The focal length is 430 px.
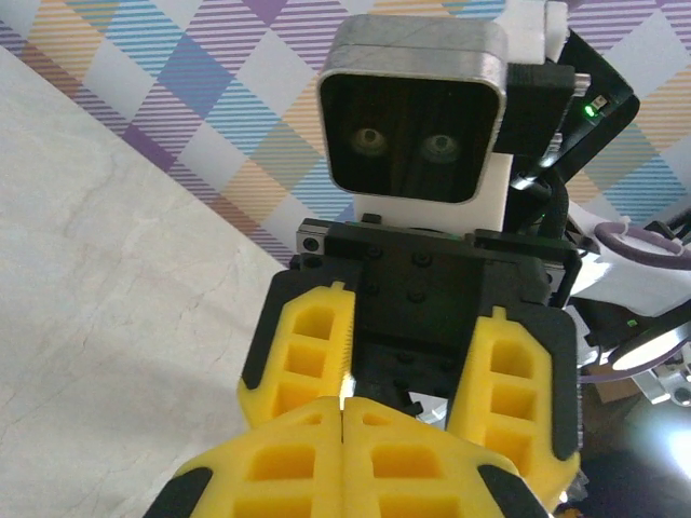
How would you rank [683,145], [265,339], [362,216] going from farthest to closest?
[683,145], [362,216], [265,339]

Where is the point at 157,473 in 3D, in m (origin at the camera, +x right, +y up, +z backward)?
(-0.167, -0.195, -0.385)

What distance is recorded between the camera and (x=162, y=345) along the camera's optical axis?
468 millimetres

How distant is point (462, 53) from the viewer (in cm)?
9.3

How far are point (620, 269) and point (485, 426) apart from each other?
256mm

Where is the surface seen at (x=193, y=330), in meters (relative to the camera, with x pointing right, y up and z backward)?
(-0.175, -0.085, -0.509)

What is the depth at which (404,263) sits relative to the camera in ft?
0.461

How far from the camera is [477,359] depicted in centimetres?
11.0

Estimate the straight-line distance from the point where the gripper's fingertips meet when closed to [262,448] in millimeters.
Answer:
26

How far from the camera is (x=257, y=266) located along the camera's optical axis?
2.178 feet

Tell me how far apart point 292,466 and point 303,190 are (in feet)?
2.166

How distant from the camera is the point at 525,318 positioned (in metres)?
0.117

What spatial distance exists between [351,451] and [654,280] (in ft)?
1.150

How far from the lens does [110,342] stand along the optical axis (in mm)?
429

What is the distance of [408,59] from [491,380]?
8.0 centimetres

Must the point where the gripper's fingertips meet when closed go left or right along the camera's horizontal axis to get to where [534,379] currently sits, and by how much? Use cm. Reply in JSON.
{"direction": "right", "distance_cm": 4.9}

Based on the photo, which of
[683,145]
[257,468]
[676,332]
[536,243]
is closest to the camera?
[257,468]

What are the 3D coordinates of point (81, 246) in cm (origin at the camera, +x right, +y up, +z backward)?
(-28.9, 1.5, -47.1)

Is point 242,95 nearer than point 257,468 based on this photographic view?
No

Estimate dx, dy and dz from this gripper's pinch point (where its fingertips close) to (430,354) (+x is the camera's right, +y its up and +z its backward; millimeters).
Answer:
(33, 1, -62)

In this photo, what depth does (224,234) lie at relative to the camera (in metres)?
0.655

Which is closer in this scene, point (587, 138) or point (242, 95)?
point (587, 138)

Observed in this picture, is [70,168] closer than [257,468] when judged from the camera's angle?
No

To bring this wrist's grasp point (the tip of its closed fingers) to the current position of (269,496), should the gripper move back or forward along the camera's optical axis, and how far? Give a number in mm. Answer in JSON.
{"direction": "back", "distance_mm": 34}

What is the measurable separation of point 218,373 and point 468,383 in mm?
437

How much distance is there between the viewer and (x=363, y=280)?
5.68 inches

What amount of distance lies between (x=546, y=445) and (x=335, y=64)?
10.1cm
